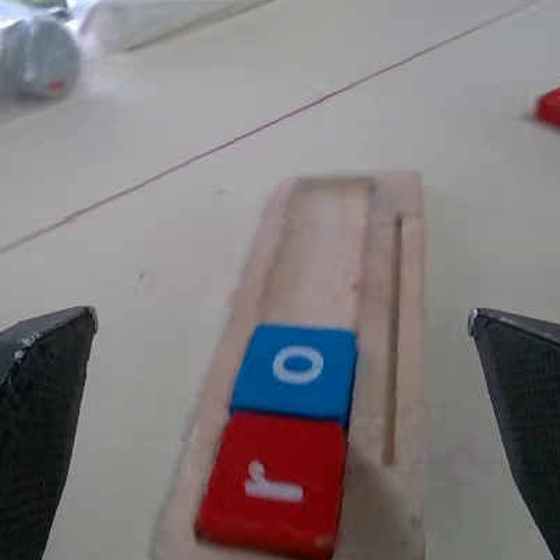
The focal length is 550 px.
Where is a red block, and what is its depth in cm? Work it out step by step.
Pixel: (270, 486)
Edges: (263, 548), (286, 418)
Apparent size = √((286 − 263)² + (548 − 418)²) = 132 px
True size ≈ 3.3 cm
Distance from the camera = focal length × true size ÷ apparent size = 550 × 3.3 ÷ 132 = 13.8 cm
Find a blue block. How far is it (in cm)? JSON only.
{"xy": [297, 368], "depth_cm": 16.0}
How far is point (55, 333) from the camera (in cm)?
8.3
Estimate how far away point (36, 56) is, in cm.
37.9
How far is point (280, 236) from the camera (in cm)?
21.4
